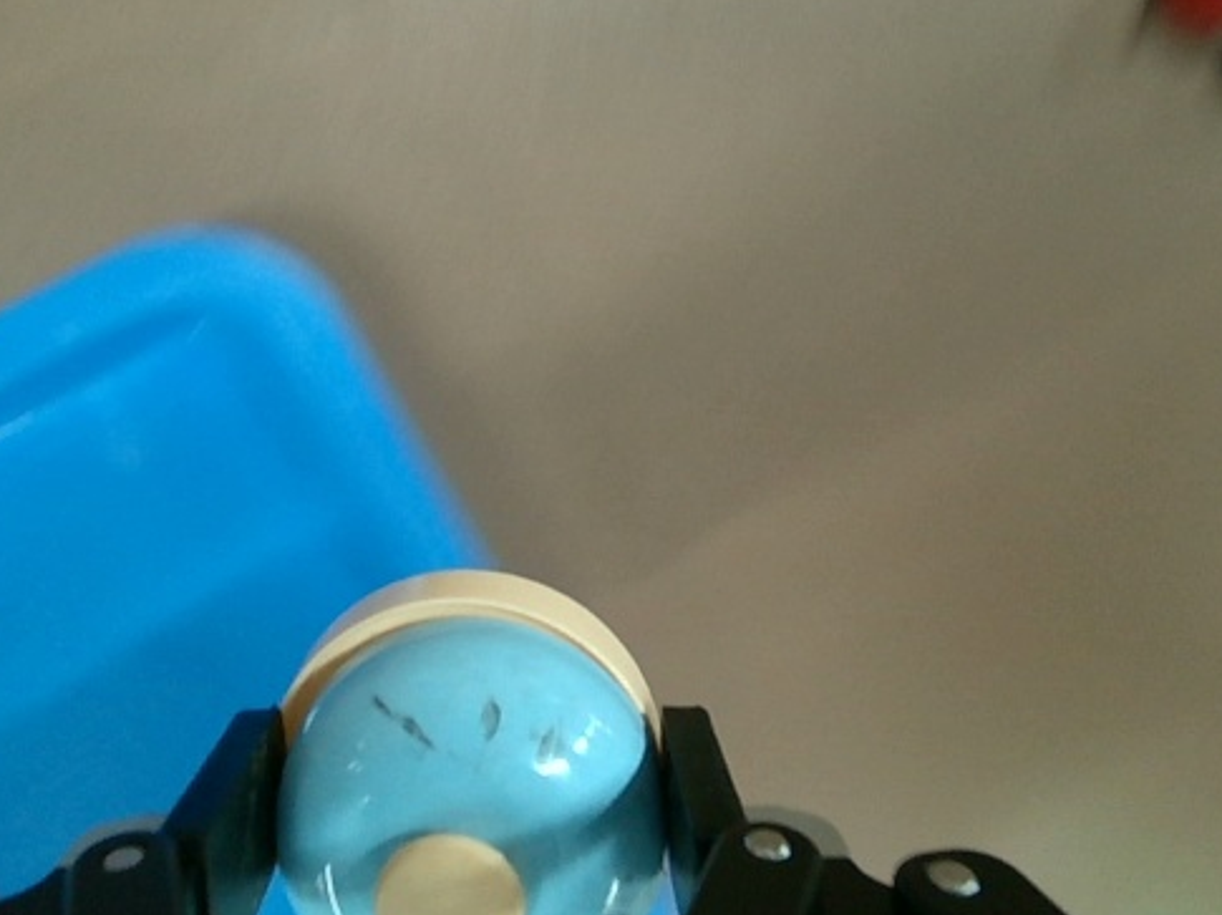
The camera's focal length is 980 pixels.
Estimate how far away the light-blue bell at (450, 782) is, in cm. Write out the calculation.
True size ~ 5.4 cm
Opposite edges: (280, 782), (661, 782)
Size in the image = 661 - 280 = 381 px
Depth = focal length * true size / size in the image = 980 * 5.4 / 381 = 13.9 cm
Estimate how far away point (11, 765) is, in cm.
24.8
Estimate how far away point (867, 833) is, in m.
0.34
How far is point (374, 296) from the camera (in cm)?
25.8
